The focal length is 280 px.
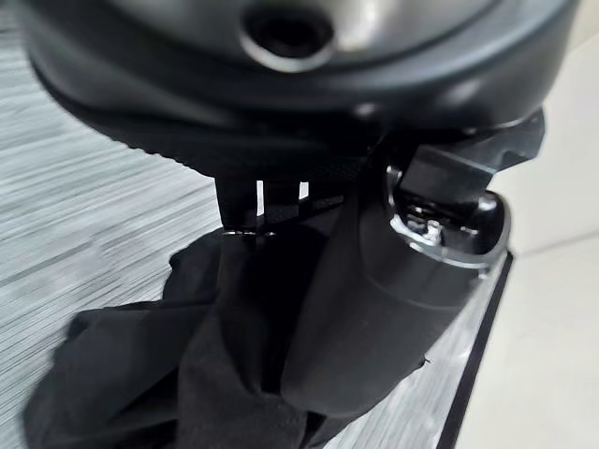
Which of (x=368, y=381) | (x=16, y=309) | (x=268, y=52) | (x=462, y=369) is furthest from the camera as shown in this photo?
(x=462, y=369)

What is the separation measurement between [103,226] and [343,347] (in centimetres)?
57.8

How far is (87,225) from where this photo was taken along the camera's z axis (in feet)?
1.61

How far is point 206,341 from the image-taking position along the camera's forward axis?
82 millimetres

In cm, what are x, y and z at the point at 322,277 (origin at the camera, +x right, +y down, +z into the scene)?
(0.2, 1.0, 6.8)

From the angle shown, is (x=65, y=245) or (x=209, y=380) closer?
(x=209, y=380)

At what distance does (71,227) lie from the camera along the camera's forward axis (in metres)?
0.48

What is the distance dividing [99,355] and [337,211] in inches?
3.93

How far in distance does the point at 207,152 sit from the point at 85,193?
0.58 metres

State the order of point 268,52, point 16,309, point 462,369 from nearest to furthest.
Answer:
1. point 268,52
2. point 16,309
3. point 462,369

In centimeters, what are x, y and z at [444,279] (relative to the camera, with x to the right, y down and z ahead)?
(2.4, 0.8, 5.3)

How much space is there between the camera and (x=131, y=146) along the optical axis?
2.58 inches

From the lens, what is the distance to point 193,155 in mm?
66

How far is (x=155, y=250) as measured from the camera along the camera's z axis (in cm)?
52.9

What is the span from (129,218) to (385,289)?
588mm

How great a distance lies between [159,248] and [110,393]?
496 millimetres

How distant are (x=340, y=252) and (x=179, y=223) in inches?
22.43

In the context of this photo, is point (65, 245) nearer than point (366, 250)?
No

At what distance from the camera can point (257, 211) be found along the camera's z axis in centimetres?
12.1

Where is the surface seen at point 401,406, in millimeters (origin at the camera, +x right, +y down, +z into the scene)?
(206, 402, 668)

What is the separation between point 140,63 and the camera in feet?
0.14

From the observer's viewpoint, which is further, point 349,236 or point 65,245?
point 65,245

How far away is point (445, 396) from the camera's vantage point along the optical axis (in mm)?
734
